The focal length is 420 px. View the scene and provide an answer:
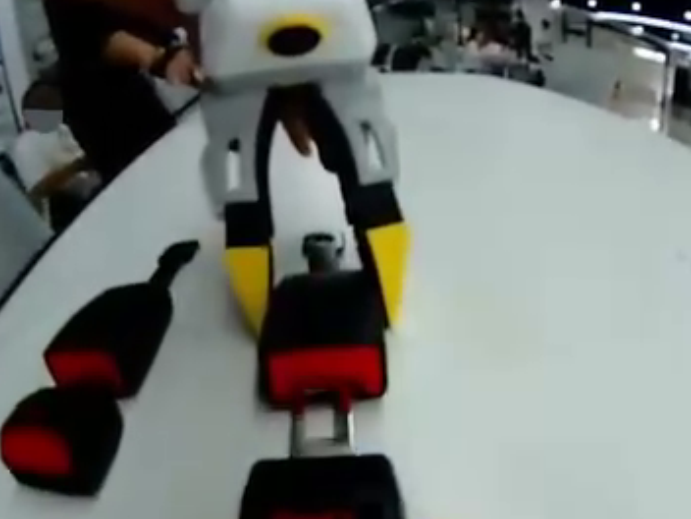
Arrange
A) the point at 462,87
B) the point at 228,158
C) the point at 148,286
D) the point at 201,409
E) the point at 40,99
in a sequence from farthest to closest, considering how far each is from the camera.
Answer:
the point at 40,99
the point at 462,87
the point at 148,286
the point at 228,158
the point at 201,409

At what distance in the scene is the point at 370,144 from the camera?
0.628 ft

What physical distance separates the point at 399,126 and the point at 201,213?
367 millimetres

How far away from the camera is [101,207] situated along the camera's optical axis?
43.8 cm

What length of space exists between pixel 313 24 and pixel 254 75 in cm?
3.5

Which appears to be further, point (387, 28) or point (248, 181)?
point (387, 28)

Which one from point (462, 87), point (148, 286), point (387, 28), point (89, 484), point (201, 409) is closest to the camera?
point (89, 484)

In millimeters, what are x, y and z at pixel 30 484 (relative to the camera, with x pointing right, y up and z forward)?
(-130, -85, 115)

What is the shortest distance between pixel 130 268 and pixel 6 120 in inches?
81.61

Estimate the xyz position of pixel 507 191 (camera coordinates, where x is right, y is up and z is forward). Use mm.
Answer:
(152, 69, 370)

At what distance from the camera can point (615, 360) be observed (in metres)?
0.18

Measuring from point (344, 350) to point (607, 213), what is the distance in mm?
325

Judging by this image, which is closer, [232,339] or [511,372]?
[511,372]

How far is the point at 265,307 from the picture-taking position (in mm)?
189

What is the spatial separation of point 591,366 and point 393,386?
0.336ft

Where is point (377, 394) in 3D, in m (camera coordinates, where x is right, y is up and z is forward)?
(0.013, -0.053, 0.158)

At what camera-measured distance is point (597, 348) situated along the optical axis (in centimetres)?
18.5

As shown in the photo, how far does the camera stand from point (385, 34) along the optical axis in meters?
5.13

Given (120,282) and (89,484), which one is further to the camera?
(120,282)

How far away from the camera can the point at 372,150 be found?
192mm

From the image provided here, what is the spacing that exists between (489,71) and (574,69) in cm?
381.7

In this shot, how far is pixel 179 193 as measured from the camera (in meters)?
0.42

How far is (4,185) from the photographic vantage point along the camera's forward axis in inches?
13.05
